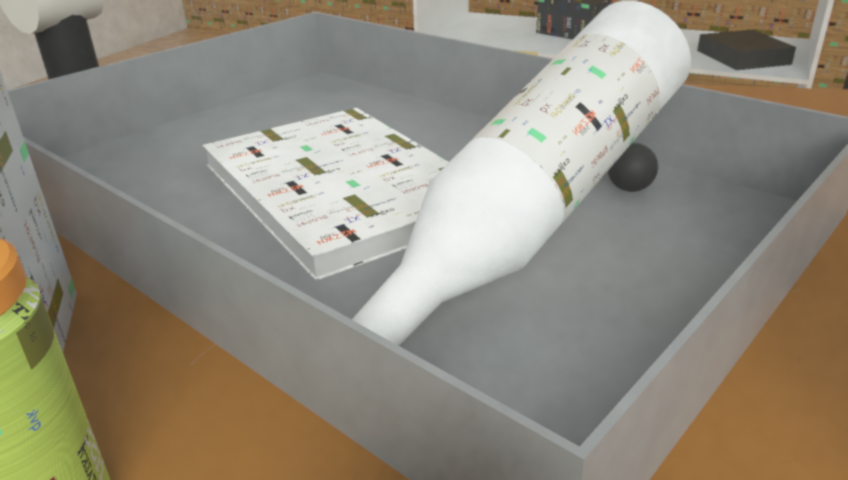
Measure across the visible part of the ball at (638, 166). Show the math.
True size ≈ 3.7 cm
Endpoints: (619, 188), (652, 151)
Size in pixels = √((652 − 619)² + (188 − 151)²) = 50 px
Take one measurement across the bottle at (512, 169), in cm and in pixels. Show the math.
True size ≈ 7.3 cm
Endpoints: (477, 134), (563, 221)
Size in pixels = √((563 − 477)² + (221 − 134)²) = 122 px
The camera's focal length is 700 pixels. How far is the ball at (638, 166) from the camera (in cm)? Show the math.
Depth = focal length × true size ÷ size in pixels = 700 × 3.7 ÷ 50 = 51.8 cm
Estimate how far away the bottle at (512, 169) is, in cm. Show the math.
Depth = focal length × true size ÷ size in pixels = 700 × 7.3 ÷ 122 = 41.9 cm
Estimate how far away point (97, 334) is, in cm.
43.5
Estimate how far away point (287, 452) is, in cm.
34.8
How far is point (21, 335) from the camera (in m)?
0.254
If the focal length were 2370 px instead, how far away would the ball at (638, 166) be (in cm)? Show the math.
Depth = focal length × true size ÷ size in pixels = 2370 × 3.7 ÷ 50 = 175.4 cm
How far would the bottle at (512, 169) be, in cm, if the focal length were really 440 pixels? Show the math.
Depth = focal length × true size ÷ size in pixels = 440 × 7.3 ÷ 122 = 26.3 cm
